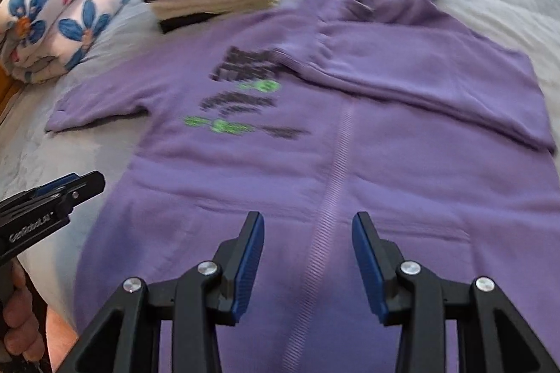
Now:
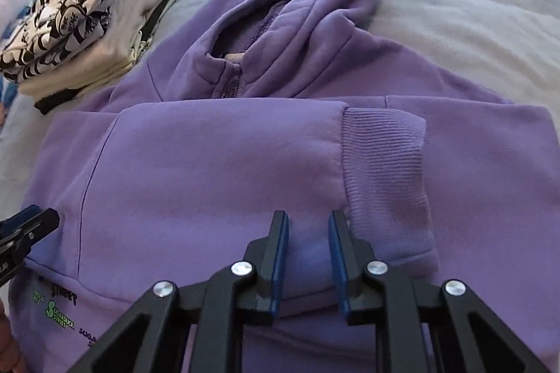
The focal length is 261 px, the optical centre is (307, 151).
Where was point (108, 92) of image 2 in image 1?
[266, 13]
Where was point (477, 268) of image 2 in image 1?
[493, 96]
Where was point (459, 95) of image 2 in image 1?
[479, 40]
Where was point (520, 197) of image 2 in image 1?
[510, 79]
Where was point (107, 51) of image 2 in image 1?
out of view
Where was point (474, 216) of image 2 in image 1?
[488, 79]
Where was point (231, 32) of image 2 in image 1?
out of view
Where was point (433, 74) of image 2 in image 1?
[466, 30]
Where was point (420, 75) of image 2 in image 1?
[460, 29]
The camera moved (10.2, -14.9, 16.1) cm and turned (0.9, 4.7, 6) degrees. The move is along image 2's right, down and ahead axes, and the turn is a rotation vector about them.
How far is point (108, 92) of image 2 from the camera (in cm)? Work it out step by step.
Match in image 1: (266, 13)
Lens distortion: too large to triangulate
Depth by eye ≈ 22.3 cm
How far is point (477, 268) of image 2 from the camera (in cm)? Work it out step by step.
Match in image 1: (493, 96)
Lens distortion: too large to triangulate
Depth by eye ≈ 11.0 cm
